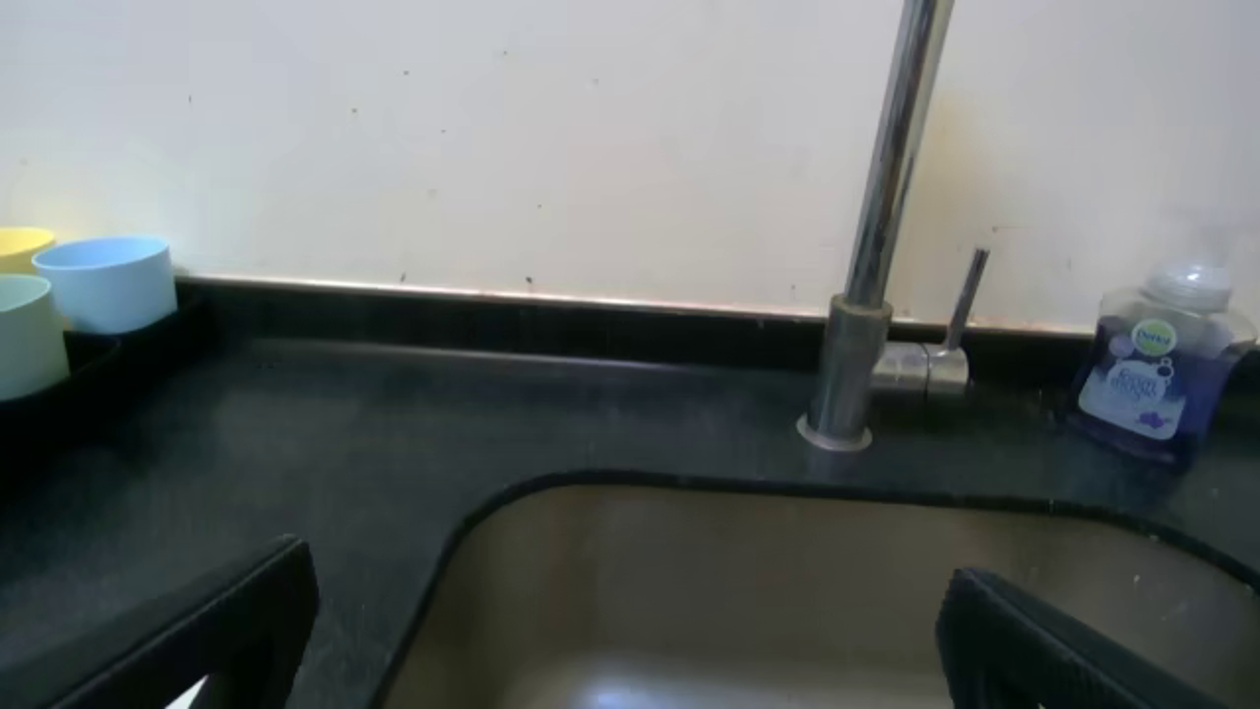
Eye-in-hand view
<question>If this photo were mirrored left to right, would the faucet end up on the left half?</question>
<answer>yes</answer>
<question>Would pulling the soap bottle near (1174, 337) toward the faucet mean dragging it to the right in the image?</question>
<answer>no</answer>
